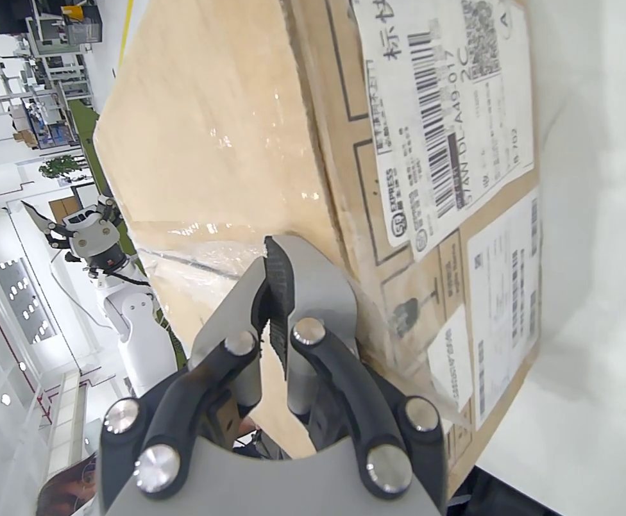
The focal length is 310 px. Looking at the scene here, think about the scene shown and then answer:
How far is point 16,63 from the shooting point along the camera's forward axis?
4.000 metres

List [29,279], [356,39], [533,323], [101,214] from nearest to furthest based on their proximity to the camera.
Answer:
[356,39]
[533,323]
[101,214]
[29,279]

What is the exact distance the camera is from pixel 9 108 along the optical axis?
13.658ft

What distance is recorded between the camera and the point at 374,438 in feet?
0.206

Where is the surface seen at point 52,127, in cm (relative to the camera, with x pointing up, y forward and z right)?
(212.4, 442.6, -422.5)

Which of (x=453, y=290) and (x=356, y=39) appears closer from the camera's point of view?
(x=356, y=39)

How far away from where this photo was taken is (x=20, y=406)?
4812 millimetres

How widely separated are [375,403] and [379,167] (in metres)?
0.066

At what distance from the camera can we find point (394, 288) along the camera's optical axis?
0.344 ft

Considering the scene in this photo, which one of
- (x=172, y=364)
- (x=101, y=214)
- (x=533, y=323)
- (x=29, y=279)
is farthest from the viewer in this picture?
(x=29, y=279)

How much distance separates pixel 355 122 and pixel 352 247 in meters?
0.037

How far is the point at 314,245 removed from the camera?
102 millimetres

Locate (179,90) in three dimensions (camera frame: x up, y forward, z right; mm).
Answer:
(68, 118, -55)

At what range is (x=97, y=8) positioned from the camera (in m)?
3.074

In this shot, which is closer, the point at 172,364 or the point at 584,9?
the point at 584,9

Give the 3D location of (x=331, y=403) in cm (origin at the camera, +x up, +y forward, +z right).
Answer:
(-3.7, 7.7, 0.4)

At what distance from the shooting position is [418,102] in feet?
0.335

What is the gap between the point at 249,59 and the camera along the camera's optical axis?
0.284 ft

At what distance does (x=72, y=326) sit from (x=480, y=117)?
727.9 centimetres

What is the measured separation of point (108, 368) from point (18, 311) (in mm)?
1956

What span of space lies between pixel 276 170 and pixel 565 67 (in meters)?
0.156

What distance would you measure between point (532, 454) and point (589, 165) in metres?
0.230
